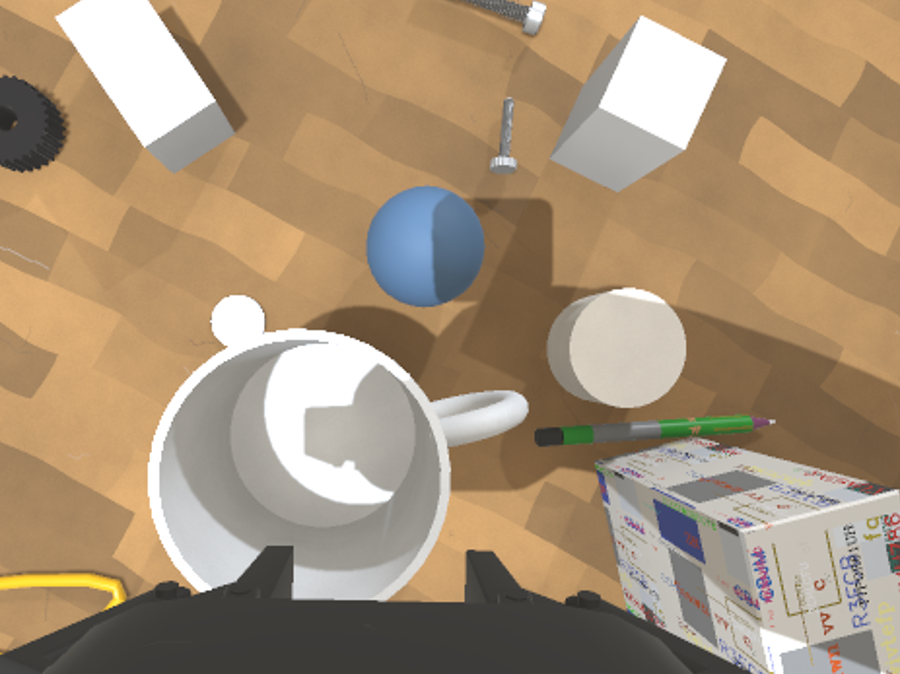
left or right of the jaws: the mug
Answer:
left
Q: fingertip offset to the ball in gripper frame? (Unit: centimeters)
Answer:
right by 1.6, up by 10.0, forward by 5.7
What movement along the gripper's own three axes takes its tips to the bolt @ (504, 142)? (Unit: centimeters)
Answer:
right by 5.6, up by 15.7, forward by 9.9
Current distance from fingertips to the cap @ (617, 348)? (Unit: centimeters) Leave out the unit.
Answer:
14.3
pointing at the pen: required horizontal and vertical move
(Unit: centimeters)
Answer:
right by 12.4, up by 2.5
Does the spot at (484, 303) lie left or right of the jaws?
Answer:
right
Please say if the coin @ (238, 319) is on the left or right of the tool.
Answer:
left
